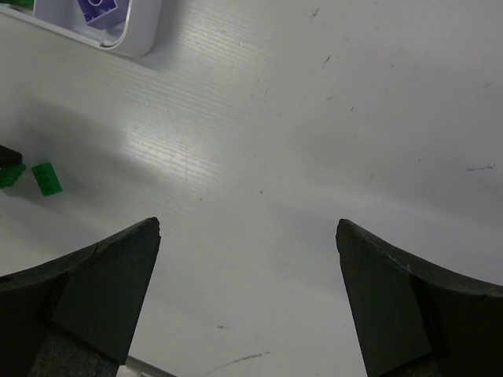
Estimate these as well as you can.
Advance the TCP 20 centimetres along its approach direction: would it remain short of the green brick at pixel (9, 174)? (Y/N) N
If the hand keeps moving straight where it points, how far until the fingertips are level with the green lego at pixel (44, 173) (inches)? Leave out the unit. 4.9
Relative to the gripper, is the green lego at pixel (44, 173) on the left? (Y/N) Y
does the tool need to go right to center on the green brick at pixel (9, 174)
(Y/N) N
